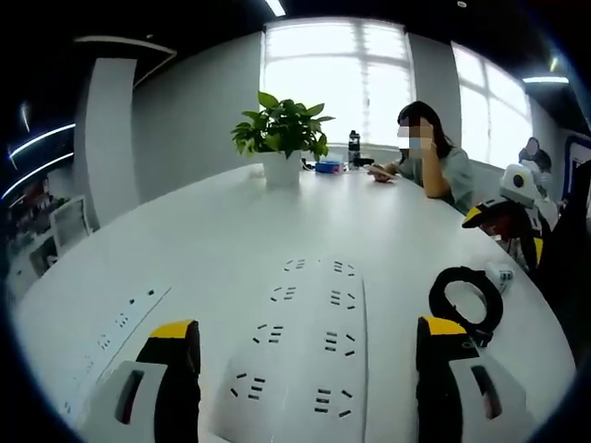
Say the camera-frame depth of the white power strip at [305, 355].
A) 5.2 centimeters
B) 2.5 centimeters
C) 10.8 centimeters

C

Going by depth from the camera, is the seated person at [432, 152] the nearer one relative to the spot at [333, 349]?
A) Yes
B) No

B

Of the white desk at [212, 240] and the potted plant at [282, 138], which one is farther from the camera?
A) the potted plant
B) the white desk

A

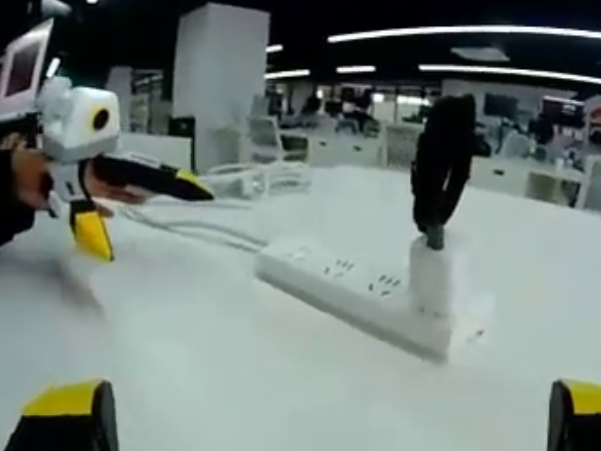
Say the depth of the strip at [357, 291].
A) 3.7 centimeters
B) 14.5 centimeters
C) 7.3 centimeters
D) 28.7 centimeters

D

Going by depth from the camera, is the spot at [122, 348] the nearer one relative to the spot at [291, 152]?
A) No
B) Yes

B

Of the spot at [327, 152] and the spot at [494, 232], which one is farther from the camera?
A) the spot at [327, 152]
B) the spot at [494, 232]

A

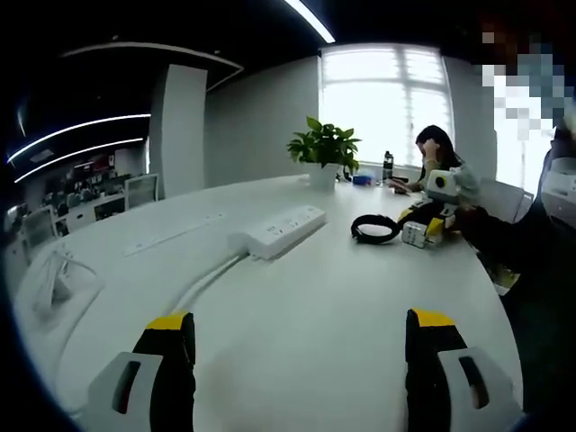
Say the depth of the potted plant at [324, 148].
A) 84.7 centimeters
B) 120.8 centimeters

A

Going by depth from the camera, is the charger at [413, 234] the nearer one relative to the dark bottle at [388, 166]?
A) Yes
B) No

A

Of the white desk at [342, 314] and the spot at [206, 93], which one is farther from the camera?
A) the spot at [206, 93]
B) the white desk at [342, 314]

A

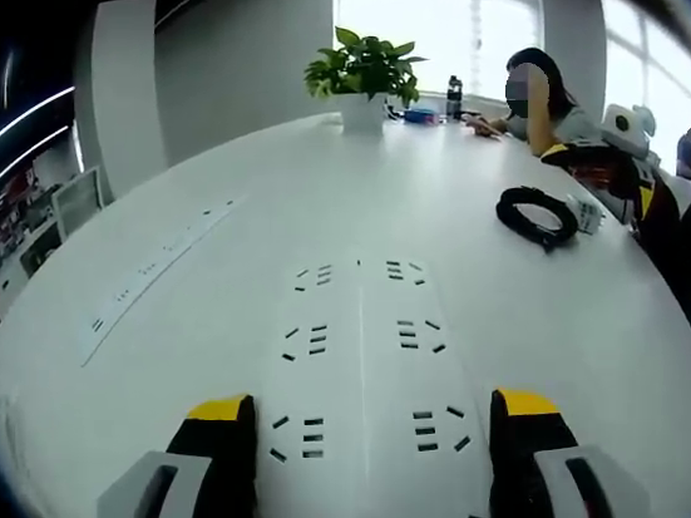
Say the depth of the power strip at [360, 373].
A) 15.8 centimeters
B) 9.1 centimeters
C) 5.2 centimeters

B

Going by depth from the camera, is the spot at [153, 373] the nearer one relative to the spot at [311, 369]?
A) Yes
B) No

B

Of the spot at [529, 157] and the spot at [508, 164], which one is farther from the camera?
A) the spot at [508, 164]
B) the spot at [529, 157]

B

